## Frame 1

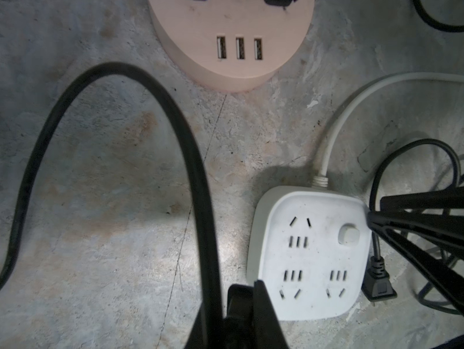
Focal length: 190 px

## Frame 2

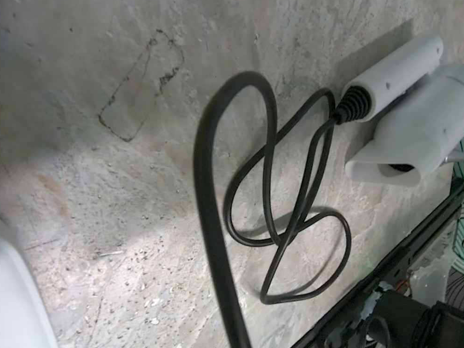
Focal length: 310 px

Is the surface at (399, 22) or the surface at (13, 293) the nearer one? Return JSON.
{"answer": "surface at (13, 293)"}

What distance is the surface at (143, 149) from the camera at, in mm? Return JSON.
{"answer_mm": 174}

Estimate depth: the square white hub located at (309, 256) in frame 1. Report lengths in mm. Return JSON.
{"answer_mm": 149}

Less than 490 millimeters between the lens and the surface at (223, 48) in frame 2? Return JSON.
{"answer": true}

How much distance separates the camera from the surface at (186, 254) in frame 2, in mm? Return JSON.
{"answer_mm": 199}

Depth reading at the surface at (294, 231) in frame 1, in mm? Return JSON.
{"answer_mm": 145}

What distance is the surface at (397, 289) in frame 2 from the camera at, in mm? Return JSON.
{"answer_mm": 389}

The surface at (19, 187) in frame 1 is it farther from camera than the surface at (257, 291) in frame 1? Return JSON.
{"answer": true}

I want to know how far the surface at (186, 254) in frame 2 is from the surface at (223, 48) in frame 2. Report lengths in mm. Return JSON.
{"answer_mm": 119}

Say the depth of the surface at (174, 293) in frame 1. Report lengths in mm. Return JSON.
{"answer_mm": 161}

